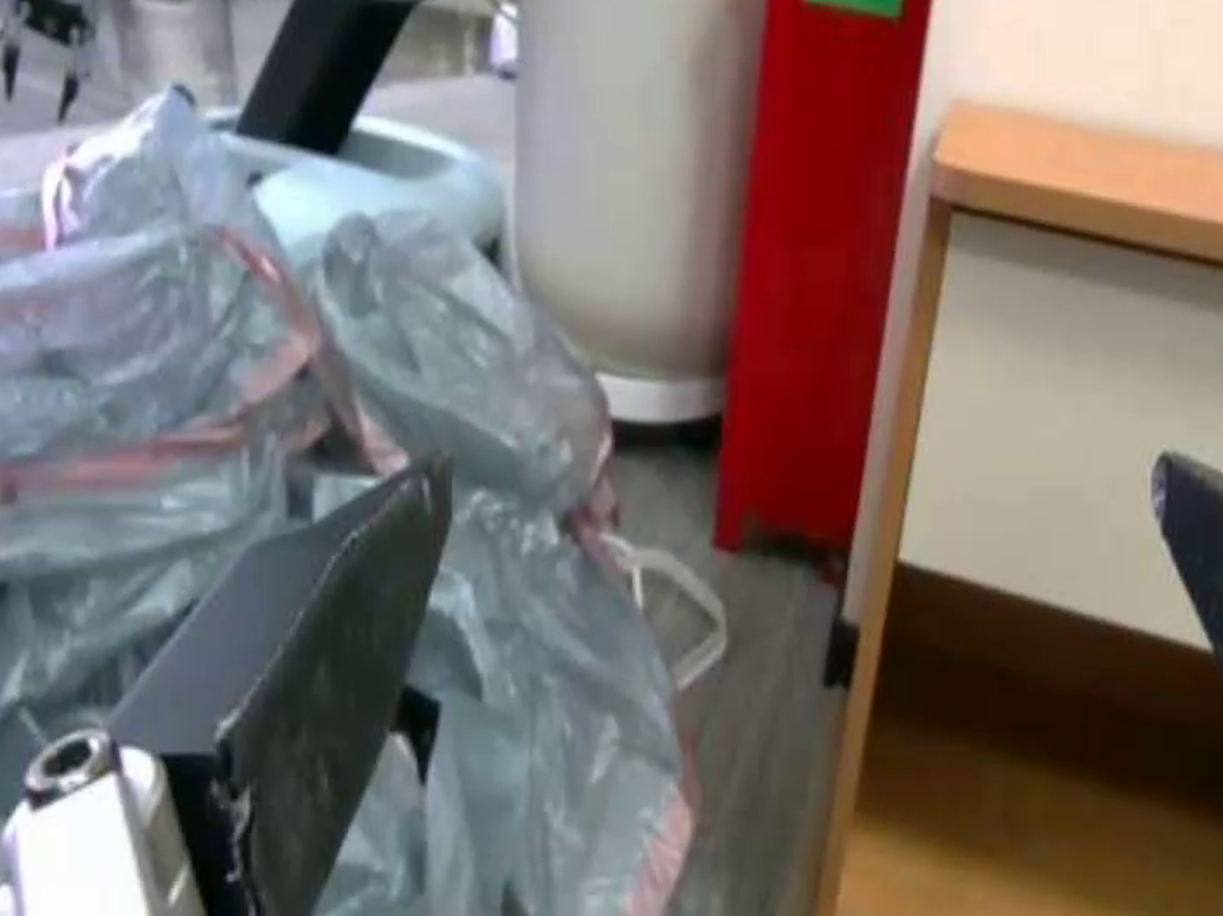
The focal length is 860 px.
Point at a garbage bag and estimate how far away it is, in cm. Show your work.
Position in the image: (459, 369)
Endpoints: (389, 437), (524, 299)
Size in pixels = sqrt((524 - 389)^2 + (437 - 299)^2) = 193 px
True size: about 18.2 cm
Depth = focal length * true size / size in pixels = 860 * 18.2 / 193 = 81.1 cm
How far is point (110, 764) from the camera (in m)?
0.073
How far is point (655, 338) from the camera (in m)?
1.137
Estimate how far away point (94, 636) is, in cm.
54.6
